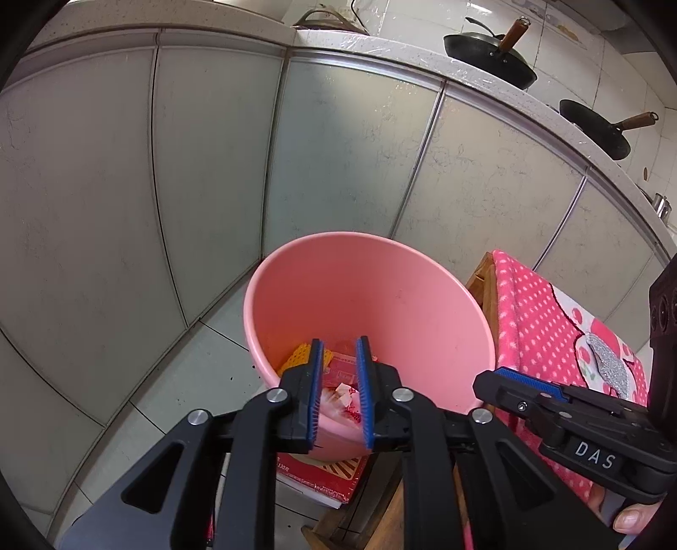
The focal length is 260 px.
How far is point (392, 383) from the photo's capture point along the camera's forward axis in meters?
0.086

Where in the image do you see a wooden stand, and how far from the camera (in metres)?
[480,275], 0.345 metres

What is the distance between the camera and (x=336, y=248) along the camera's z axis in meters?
0.280

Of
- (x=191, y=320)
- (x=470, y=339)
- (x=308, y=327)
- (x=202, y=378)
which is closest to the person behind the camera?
(x=470, y=339)

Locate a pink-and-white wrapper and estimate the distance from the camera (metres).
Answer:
[343,394], 0.285 metres

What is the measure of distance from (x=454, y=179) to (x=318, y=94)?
0.367 m

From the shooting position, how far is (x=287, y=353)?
326 mm

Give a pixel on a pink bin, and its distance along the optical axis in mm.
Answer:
[381, 292], 323 mm

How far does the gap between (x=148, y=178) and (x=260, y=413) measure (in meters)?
0.426

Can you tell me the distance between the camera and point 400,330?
331 millimetres

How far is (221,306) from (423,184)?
2.106 feet

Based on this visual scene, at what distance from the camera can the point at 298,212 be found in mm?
703

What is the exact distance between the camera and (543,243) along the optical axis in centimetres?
49.2

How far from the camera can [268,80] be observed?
0.452 metres

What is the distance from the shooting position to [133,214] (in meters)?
0.313

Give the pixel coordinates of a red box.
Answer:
[322,474]

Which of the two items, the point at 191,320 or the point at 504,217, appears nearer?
the point at 504,217

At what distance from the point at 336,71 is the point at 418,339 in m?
0.569

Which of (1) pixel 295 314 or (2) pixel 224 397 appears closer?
(1) pixel 295 314

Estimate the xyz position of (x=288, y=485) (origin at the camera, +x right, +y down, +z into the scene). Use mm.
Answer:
(-72, 290, 275)

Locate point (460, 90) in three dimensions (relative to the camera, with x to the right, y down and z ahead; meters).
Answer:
(0.250, -0.388, 0.387)
